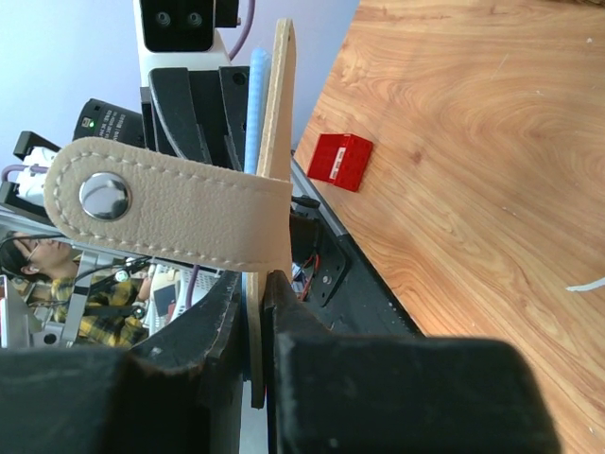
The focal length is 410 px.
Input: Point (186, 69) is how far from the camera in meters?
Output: 0.23
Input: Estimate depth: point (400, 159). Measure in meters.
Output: 0.44
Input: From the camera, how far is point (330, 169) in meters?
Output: 0.52
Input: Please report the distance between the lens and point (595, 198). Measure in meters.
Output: 0.25
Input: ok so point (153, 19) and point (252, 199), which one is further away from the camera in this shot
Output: point (153, 19)
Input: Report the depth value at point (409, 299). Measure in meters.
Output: 0.37
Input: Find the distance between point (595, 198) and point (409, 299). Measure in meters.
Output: 0.16
